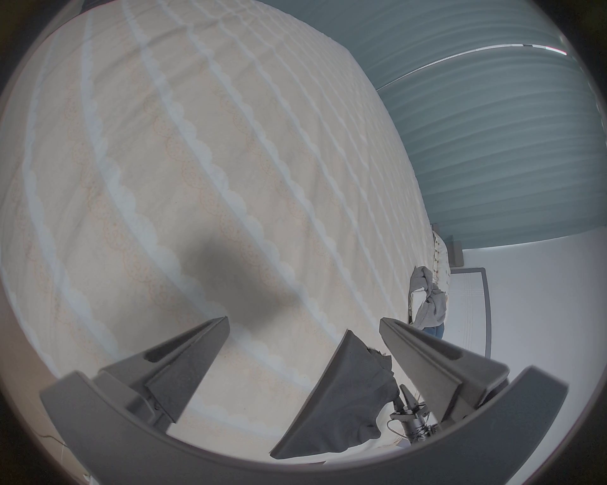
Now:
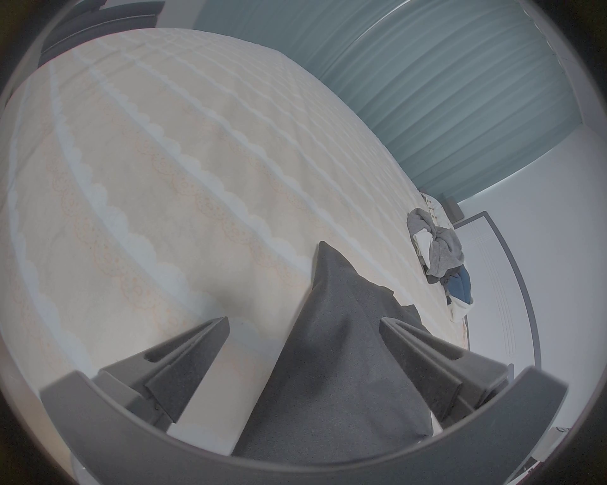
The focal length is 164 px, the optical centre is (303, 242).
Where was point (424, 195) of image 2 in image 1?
[435, 235]
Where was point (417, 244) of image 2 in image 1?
[412, 300]
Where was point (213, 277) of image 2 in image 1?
[297, 355]
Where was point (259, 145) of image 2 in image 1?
[332, 236]
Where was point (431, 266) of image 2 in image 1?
[415, 321]
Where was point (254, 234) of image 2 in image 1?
[319, 325]
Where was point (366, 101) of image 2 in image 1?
[415, 127]
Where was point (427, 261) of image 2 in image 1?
[414, 316]
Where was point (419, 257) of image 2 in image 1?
[409, 310]
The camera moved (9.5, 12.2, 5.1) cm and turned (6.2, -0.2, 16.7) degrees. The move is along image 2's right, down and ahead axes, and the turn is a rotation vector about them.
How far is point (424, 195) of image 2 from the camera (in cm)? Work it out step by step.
Same point in image 1: (435, 235)
Lens distortion: too large to triangulate
Depth ≈ 109.7 cm
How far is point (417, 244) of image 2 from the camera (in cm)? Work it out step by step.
Same point in image 1: (412, 300)
Lens distortion: too large to triangulate
Depth ≈ 39.1 cm
